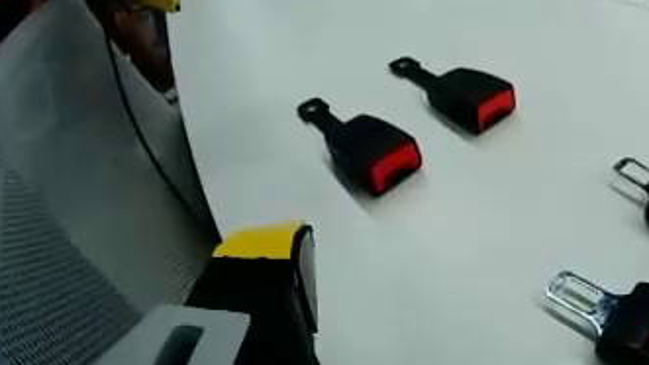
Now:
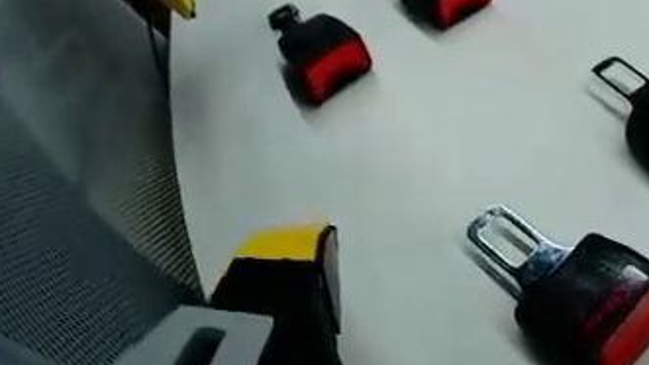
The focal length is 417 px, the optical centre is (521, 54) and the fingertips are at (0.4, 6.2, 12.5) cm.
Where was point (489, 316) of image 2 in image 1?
[566, 352]
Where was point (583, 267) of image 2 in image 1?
[645, 302]
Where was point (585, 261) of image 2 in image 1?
[640, 301]
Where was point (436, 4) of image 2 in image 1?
[475, 114]
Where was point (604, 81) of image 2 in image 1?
[624, 176]
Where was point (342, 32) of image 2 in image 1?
[395, 135]
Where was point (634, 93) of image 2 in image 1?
[648, 184]
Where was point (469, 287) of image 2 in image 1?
[547, 332]
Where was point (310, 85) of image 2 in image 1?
[373, 181]
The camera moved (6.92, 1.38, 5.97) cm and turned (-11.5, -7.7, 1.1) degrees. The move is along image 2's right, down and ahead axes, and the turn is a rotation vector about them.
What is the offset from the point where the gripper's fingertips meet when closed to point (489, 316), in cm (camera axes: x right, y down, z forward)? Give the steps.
Same point in image 1: (566, 352)
Lens distortion: too large to triangulate
Depth ≈ 14.9 cm
Right of the camera ≈ -1.3 cm
Down from the camera ≈ 11.0 cm
From the fingertips = (right, down, depth) - fingertips = (-1.3, 11.0, 14.9) - (0.4, 6.2, 12.5) = (-1.7, 4.8, 2.4) cm
Would closing now pinch that exact spot? no
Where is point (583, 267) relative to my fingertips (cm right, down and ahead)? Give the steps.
Same point in image 1: (645, 302)
Lens distortion: too large to triangulate
Depth ≈ 13.0 cm
Right of the camera ≈ 2.2 cm
Down from the camera ≈ 7.4 cm
From the fingertips = (right, down, depth) - fingertips = (2.2, 7.4, 13.0) - (0.4, 6.2, 12.5) = (1.8, 1.2, 0.5) cm
Would closing now pinch that exact spot? maybe
